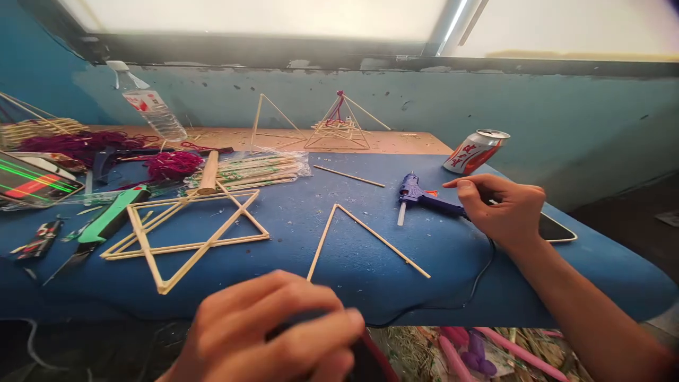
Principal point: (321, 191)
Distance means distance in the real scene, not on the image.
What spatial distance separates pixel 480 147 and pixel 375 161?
200 millimetres

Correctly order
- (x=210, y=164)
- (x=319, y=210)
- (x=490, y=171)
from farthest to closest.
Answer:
(x=490, y=171)
(x=210, y=164)
(x=319, y=210)

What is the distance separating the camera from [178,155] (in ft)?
1.113

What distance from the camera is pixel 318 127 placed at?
0.467 m

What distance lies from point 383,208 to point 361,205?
39 millimetres

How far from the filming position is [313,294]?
0.333 ft

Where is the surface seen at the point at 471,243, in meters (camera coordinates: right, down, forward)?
(0.214, 0.099, 0.240)

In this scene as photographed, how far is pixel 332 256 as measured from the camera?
0.731 feet

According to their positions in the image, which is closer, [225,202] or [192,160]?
[225,202]

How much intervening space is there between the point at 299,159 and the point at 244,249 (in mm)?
262

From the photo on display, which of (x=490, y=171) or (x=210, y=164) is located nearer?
(x=210, y=164)

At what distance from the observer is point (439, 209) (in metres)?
0.299

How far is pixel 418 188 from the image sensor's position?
0.314 meters

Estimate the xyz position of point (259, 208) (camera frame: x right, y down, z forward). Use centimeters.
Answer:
(-10.9, 4.0, 29.1)

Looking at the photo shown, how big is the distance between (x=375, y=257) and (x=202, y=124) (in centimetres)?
78.6

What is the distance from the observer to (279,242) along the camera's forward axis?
0.782ft

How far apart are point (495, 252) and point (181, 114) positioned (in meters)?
0.930

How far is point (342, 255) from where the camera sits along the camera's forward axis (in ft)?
0.732

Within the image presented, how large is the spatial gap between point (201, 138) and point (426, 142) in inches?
28.14

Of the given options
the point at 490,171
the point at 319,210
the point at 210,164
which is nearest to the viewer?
the point at 319,210

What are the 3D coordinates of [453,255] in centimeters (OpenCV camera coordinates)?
(17.5, 11.5, 22.4)

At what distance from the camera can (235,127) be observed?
0.628 meters

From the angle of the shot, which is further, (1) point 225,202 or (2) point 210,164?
(2) point 210,164
